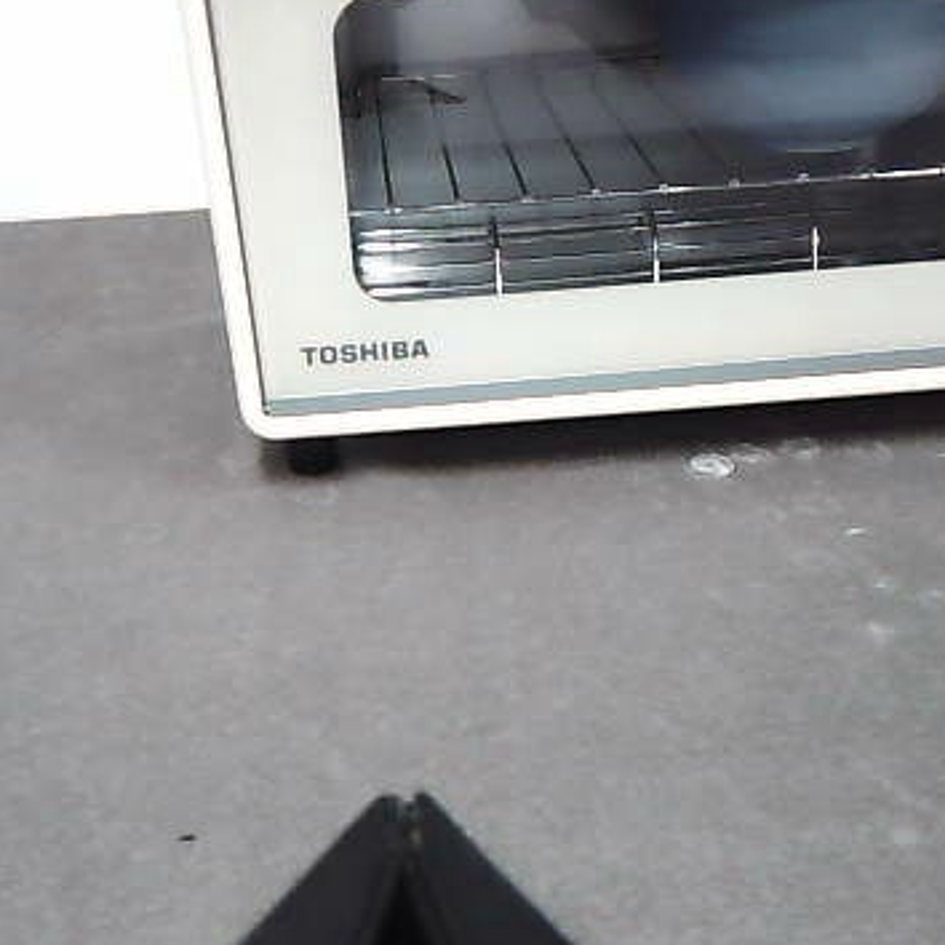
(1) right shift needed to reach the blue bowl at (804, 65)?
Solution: Yes.
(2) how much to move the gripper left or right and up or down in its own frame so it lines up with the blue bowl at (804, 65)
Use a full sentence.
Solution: The sideways and vertical offset from the gripper's axis to the blue bowl at (804, 65) is 116 millimetres to the right and 90 millimetres up.
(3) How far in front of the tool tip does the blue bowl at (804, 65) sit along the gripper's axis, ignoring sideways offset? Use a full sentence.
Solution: Depth-wise, along the approach, the blue bowl at (804, 65) lies in front of the fingers by 279 millimetres.
